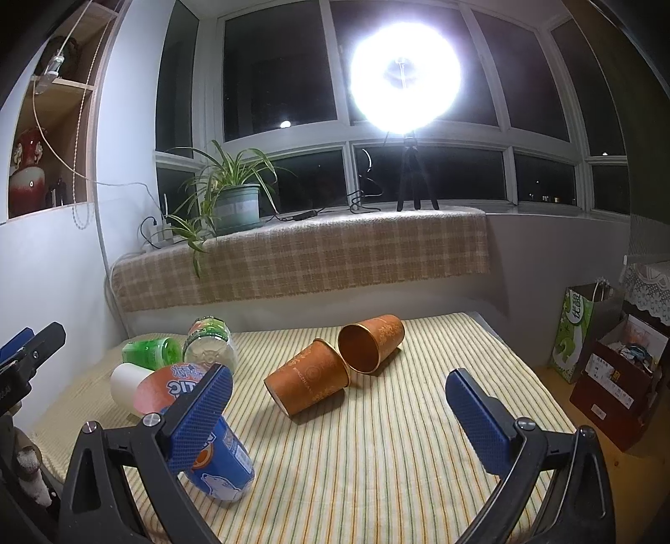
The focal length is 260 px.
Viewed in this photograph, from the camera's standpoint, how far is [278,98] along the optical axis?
102.6 centimetres

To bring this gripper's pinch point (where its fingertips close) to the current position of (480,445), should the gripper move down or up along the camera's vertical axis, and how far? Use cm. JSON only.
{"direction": "down", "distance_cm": 1.9}

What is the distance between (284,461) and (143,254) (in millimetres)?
607

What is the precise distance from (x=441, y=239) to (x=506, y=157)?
3.766ft

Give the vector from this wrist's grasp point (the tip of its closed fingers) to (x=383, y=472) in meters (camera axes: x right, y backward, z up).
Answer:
(0.043, -0.064, -0.133)

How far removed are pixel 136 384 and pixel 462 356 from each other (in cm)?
45.5

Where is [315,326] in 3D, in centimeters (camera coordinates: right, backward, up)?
(-4.6, -54.0, -7.6)

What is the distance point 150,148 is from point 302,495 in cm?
107.4

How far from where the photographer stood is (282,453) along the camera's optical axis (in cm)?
22.7

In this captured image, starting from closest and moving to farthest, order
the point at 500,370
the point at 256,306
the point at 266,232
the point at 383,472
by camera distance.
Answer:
the point at 383,472 < the point at 500,370 < the point at 266,232 < the point at 256,306

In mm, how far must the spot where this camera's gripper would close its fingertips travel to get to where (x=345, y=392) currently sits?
210

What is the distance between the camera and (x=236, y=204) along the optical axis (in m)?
0.587

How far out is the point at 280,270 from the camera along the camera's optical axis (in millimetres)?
499

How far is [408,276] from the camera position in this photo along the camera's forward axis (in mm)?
498

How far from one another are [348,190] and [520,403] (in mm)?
1149

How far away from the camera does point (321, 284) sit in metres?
0.509

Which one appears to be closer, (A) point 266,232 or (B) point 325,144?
(A) point 266,232

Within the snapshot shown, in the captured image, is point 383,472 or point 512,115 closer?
point 383,472

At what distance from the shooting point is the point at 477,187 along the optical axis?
1165 mm

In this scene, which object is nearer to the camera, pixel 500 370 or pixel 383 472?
pixel 383 472

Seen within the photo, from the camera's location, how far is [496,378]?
281 mm

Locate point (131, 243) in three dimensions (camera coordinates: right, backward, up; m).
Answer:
(-0.647, -0.611, 0.150)

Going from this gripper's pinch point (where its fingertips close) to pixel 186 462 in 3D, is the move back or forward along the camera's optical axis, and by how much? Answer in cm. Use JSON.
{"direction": "back", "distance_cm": 6.8}

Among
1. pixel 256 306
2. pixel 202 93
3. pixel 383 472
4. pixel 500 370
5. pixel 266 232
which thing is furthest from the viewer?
pixel 202 93

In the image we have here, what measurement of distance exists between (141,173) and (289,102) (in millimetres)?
809

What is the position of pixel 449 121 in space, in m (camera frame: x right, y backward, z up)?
(0.583, -1.032, 0.876)

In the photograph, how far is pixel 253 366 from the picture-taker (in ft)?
1.278
